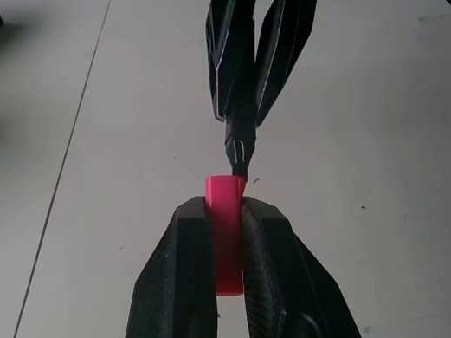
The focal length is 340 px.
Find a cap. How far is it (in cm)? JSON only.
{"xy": [224, 232], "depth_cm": 9.1}
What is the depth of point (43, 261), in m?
0.222
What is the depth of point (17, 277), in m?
0.217
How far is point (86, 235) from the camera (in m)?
0.229
